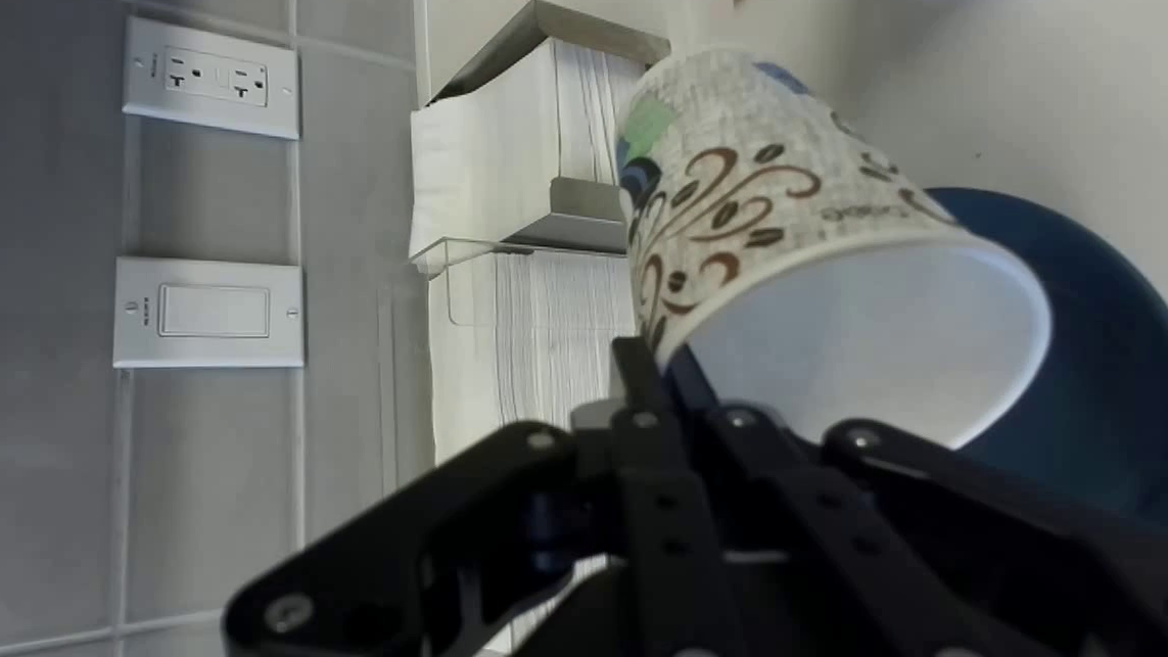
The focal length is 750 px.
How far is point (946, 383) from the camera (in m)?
0.18
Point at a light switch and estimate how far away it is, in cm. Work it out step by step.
Pixel: (202, 311)
Edges: (213, 336), (215, 286)
Apparent size = √((215 - 213)² + (336 - 286)²) = 50 px
Physical size ≈ 3.4 cm
Distance from the camera = focal length · physical size / apparent size = 750 · 3.4 / 50 = 51.0 cm
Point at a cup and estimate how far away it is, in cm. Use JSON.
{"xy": [847, 311], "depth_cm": 19.0}
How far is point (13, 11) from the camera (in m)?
0.50
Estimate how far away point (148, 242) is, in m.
0.50
